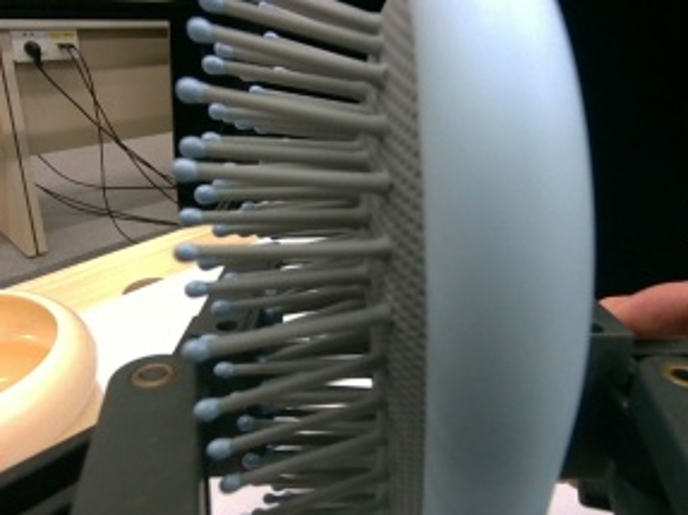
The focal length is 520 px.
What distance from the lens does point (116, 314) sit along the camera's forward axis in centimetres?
39.6

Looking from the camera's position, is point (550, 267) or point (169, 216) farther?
point (169, 216)

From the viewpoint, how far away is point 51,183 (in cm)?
203.9

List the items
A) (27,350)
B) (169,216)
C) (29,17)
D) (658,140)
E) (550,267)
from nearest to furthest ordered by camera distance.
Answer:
(550,267) < (27,350) < (658,140) < (29,17) < (169,216)

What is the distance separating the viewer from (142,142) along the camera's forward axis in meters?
2.13

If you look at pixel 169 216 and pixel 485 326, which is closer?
pixel 485 326

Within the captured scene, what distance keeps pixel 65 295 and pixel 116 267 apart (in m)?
0.06

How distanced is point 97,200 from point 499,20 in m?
2.16

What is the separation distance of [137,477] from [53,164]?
247.6cm

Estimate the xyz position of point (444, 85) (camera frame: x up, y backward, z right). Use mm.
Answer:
(18, -54, 10)

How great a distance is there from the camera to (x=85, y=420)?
8.94 inches

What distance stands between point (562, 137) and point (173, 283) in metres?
0.42

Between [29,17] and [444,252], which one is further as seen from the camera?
[29,17]

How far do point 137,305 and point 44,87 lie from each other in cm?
133.9

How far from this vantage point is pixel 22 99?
4.643 ft

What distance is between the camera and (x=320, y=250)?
0.07 meters

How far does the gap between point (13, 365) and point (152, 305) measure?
15.8cm

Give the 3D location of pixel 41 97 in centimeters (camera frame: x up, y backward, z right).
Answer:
(45.2, -144.5, -85.0)

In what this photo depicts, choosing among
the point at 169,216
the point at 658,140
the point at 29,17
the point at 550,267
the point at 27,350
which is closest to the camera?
the point at 550,267

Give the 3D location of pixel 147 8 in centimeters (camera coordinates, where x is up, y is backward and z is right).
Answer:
(56.5, -116.3, -44.6)

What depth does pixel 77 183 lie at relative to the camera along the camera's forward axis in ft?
6.79

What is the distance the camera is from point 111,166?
2.17 m

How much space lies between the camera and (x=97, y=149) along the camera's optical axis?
7.554ft
